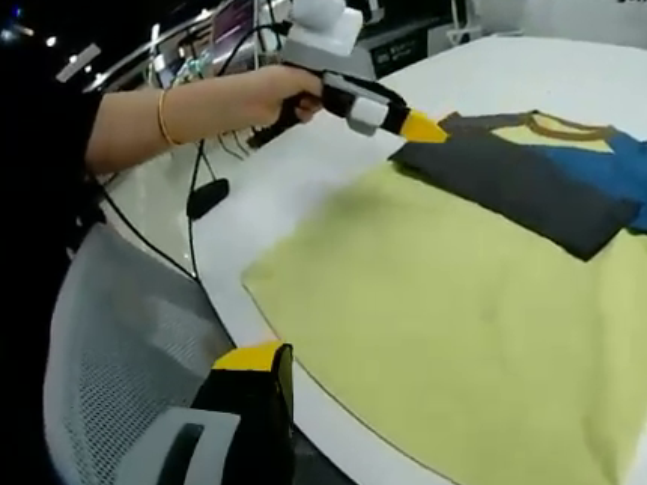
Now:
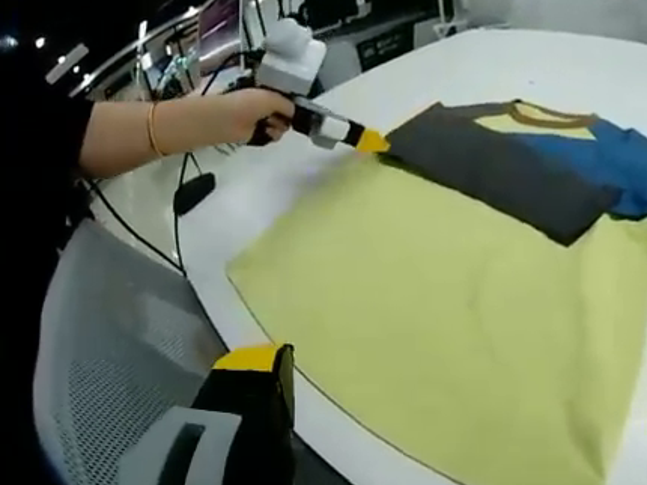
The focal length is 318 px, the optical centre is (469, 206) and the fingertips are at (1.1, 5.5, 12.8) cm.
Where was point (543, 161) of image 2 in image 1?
[562, 174]
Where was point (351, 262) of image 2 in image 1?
[369, 273]
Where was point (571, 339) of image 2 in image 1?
[588, 354]
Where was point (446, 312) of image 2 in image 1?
[464, 325]
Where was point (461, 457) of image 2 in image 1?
[475, 467]
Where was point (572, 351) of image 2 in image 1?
[589, 367]
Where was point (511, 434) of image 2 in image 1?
[528, 446]
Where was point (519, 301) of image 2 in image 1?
[538, 316]
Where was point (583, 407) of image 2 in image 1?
[599, 421]
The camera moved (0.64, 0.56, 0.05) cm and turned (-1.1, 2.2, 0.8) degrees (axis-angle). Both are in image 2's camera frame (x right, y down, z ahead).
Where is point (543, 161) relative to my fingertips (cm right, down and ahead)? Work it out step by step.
In image 1: (562, 174)
Lens distortion: small
Corrected for the turn = (562, 174) rotated by (1.1, -2.2, -0.8) degrees = (549, 167)
Parallax in x = 549 − 543 = 6 px, too small to triangulate
Depth by eye ≈ 33.7 cm
Right of the camera ≈ 8.1 cm
Down from the camera ≈ -4.9 cm
From the fingertips = (right, down, depth) − fingertips = (8.1, -4.9, 33.7) − (1.1, 5.5, 12.8) = (7.0, -10.4, 20.9) cm
If I closed now, would that point be between the fingertips? no
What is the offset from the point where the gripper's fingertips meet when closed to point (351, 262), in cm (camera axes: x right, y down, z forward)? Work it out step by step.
In image 1: (369, 273)
Lens distortion: small
Corrected for the turn = (369, 273) rotated by (1.1, -2.2, -0.8) degrees = (357, 269)
Parallax in y = 269 − 262 = 7 px, too small to triangulate
Depth by eye ≈ 26.0 cm
Right of the camera ≈ -10.3 cm
Down from the camera ≈ 4.9 cm
From the fingertips = (right, down, depth) − fingertips = (-10.3, 4.9, 26.0) − (1.1, 5.5, 12.8) = (-11.4, -0.6, 13.2) cm
If I closed now, would that point be between the fingertips? no
